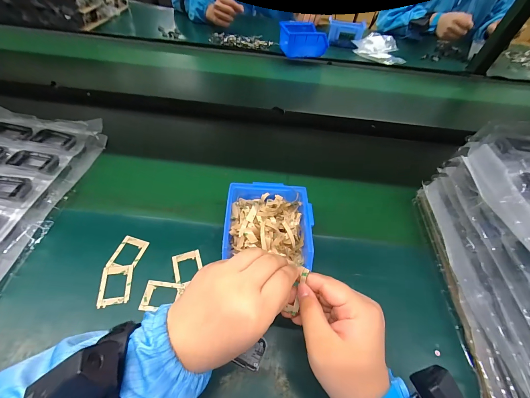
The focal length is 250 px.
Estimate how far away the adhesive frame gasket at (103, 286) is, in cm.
35.2
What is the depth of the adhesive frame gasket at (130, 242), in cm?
37.9
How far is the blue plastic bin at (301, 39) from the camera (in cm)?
80.4
